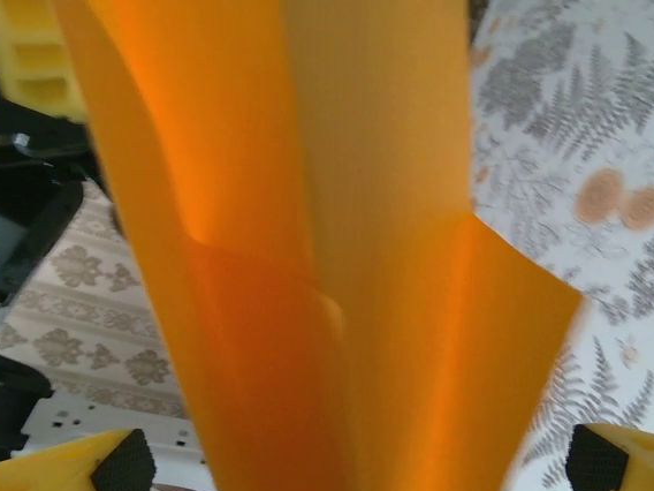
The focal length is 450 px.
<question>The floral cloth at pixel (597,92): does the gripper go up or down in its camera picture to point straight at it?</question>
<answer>up</answer>
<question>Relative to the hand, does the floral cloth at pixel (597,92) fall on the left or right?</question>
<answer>right</answer>
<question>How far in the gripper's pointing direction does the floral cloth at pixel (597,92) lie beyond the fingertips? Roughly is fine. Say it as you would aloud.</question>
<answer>thirty centimetres</answer>
